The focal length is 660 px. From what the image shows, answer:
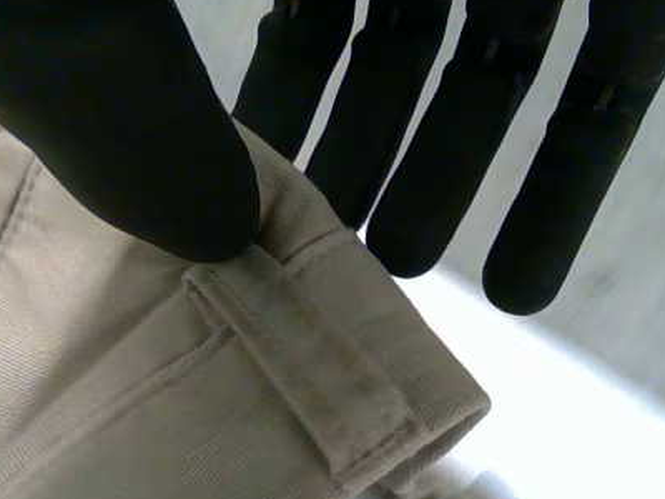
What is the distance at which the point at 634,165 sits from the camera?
558 millimetres

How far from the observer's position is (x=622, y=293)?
576 mm

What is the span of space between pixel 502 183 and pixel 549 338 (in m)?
0.150

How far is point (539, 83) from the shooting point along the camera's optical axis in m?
0.589

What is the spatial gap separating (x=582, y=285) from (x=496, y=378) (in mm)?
163

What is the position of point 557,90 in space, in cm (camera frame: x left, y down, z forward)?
(-19.6, -13.8, 58.2)

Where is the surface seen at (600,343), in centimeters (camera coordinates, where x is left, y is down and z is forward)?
(-24.3, 8.5, 59.0)

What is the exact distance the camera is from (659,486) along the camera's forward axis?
43.8 centimetres

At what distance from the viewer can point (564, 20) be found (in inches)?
22.42

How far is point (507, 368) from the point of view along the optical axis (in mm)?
508

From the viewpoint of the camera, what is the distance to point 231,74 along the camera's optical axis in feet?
2.475

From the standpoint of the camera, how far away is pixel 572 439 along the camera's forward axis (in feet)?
1.465
